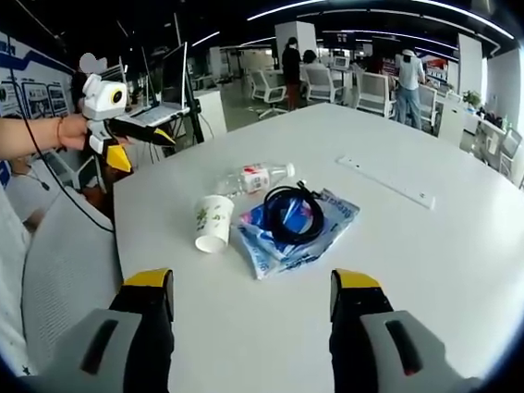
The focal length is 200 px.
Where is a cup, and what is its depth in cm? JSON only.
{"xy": [215, 208], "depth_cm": 32.0}
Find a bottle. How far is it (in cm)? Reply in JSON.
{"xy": [250, 178], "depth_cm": 40.5}
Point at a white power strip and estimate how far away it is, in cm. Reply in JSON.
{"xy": [370, 172], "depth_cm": 43.9}
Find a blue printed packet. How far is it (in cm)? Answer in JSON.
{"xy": [273, 257], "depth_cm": 27.5}
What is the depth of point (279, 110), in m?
3.356
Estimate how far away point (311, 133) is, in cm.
67.9
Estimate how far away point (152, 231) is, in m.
0.369
